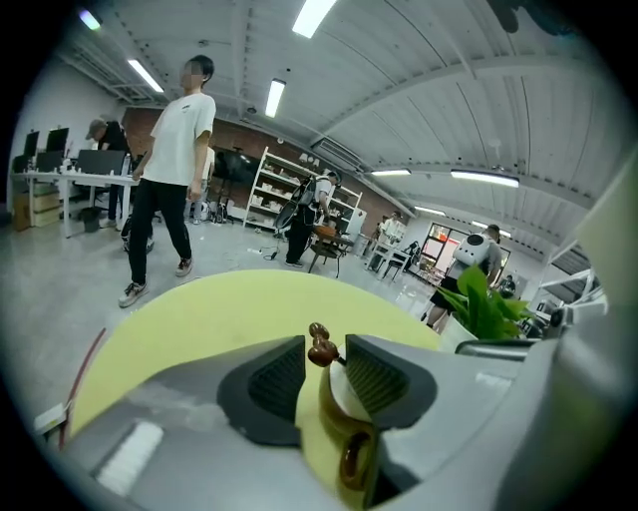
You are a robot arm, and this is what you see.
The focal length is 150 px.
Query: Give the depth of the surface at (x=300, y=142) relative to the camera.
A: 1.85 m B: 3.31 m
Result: B: 3.31 m
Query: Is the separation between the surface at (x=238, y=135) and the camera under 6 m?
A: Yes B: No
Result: A: Yes
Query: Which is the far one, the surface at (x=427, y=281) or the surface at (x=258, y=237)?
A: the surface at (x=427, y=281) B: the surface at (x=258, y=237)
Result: A: the surface at (x=427, y=281)
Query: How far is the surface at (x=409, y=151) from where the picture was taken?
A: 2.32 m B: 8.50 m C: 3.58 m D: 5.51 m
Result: A: 2.32 m
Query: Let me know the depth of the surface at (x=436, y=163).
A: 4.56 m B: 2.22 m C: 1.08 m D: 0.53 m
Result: B: 2.22 m
